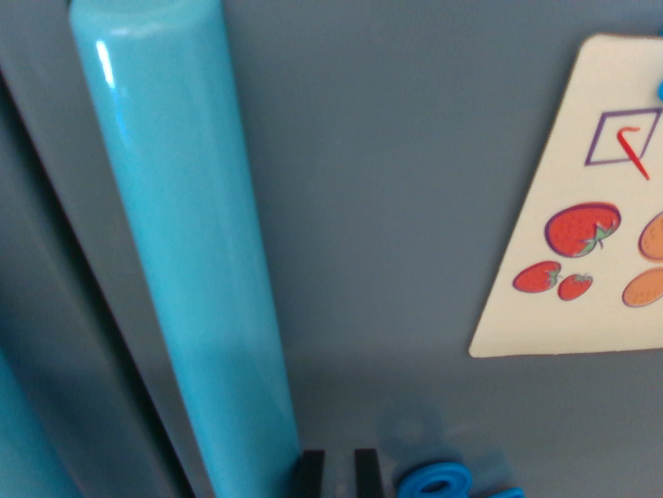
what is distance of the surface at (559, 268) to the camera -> ~14.5 cm
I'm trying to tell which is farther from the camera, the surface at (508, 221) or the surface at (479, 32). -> the surface at (508, 221)
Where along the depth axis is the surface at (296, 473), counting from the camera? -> ~13.4 cm
